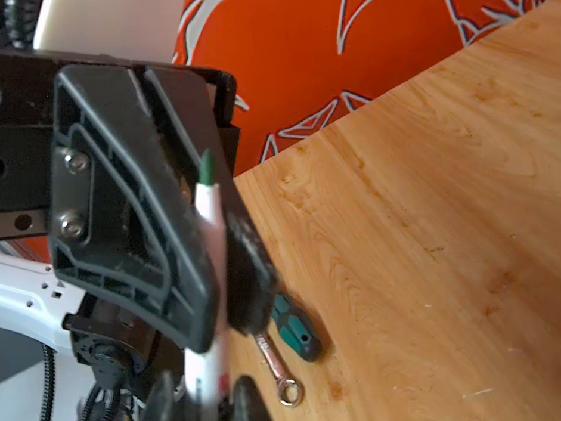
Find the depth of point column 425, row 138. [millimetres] approximately 547 millimetres
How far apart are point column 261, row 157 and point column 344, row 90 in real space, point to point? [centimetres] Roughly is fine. approximately 17 centimetres
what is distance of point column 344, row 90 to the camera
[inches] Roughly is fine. approximately 27 inches
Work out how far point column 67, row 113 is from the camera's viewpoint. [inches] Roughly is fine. approximately 4 inches
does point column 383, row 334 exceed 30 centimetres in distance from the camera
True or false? true
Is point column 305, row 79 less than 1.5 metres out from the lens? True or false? true
